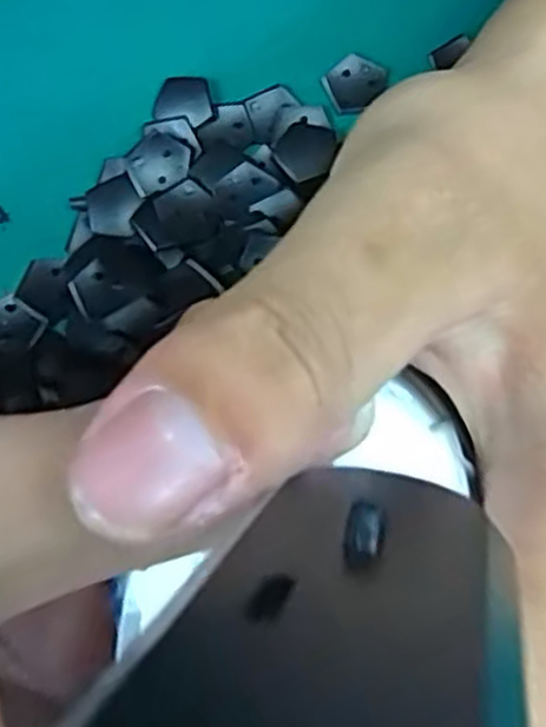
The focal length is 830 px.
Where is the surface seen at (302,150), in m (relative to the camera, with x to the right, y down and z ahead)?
(0.009, -0.064, 0.243)

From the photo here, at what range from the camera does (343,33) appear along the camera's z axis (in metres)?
0.24

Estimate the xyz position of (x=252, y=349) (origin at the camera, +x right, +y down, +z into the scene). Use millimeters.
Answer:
(-2, -2, 97)

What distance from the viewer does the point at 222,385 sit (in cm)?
9.7

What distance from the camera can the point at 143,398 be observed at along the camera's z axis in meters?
0.10

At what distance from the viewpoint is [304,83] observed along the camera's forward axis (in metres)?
0.25

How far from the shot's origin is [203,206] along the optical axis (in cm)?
24.0

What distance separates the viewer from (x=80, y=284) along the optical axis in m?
0.24

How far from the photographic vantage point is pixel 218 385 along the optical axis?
0.318ft

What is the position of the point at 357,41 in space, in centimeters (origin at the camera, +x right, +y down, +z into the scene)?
(2.7, -10.0, 24.5)

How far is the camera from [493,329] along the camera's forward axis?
0.12 metres

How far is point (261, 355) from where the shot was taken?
0.10m
